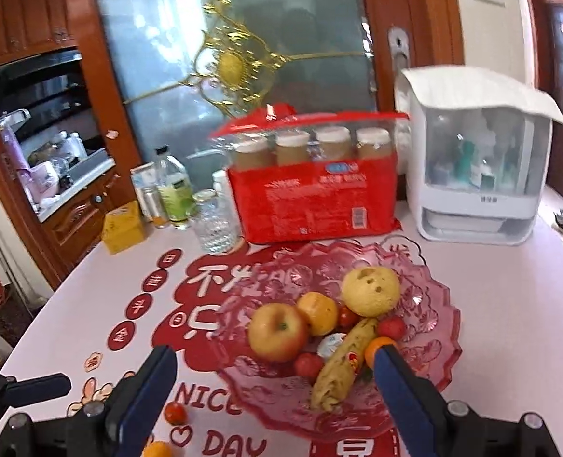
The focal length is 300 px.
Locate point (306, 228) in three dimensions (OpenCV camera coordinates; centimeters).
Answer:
(4.4, -0.1, 52.4)

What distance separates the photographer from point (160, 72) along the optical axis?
1.960ft

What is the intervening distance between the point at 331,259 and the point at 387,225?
172 millimetres

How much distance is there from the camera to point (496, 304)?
0.344 metres

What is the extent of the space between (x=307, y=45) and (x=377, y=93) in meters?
0.175

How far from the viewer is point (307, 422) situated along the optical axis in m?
0.216

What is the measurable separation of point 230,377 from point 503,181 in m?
0.495

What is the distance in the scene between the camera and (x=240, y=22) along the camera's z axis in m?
0.516

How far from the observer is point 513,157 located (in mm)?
368

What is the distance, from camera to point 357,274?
34.6 cm

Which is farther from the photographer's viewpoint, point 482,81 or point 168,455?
point 482,81

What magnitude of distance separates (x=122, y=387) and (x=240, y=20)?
0.667m

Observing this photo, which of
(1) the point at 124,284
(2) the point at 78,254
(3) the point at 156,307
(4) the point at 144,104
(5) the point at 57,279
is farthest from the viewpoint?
(2) the point at 78,254

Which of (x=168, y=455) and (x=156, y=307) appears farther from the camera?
(x=156, y=307)

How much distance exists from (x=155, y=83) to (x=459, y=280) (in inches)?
29.95

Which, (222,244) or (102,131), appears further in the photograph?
(102,131)

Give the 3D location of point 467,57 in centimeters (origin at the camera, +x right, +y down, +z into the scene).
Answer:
(36.9, -35.9, 43.2)

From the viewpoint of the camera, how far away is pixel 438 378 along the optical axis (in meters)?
0.218

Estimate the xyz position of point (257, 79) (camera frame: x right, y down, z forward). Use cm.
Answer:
(-4.8, -32.4, 58.0)

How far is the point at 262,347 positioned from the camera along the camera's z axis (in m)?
0.294

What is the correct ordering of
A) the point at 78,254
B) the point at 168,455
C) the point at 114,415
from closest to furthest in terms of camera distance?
the point at 114,415
the point at 168,455
the point at 78,254

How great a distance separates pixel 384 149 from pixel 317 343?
319 millimetres

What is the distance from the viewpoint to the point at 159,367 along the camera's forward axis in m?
0.087
